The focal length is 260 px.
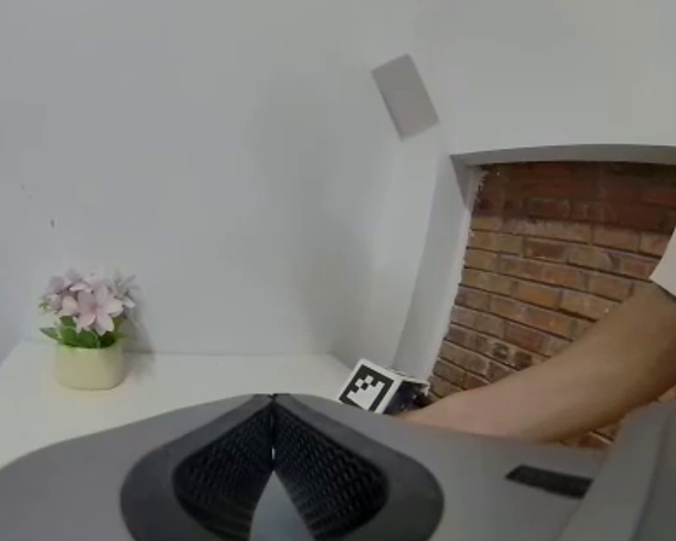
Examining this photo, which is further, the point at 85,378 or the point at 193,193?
the point at 193,193

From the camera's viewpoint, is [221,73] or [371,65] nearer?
[221,73]

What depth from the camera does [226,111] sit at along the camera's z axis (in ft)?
1.62

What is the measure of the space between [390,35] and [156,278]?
957mm

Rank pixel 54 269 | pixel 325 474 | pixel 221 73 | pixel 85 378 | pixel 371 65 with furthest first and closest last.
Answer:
pixel 371 65
pixel 221 73
pixel 54 269
pixel 85 378
pixel 325 474

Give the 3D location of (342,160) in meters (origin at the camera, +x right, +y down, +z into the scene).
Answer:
(0.021, -0.311, 0.716)

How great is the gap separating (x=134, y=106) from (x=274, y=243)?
0.45 meters

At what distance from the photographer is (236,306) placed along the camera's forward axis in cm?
59.5

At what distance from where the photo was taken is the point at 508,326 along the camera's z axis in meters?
0.72

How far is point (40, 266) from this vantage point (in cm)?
30.5

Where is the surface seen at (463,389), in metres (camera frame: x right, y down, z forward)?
(0.397, 0.360, 0.771)

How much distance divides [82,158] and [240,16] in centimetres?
51.8

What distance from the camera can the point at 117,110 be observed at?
34.9 centimetres

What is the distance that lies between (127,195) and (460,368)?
1003 mm

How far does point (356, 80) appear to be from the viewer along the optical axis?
0.70m

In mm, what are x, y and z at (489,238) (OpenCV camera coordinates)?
(475, -95, 796)

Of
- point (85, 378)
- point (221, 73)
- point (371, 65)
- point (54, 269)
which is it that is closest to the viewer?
point (85, 378)

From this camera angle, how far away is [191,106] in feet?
1.46

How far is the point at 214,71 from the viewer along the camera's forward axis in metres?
0.46

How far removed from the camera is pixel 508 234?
0.75m

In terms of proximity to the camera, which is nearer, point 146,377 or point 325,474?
point 325,474

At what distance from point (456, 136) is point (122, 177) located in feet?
2.93

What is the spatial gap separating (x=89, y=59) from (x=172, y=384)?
702mm
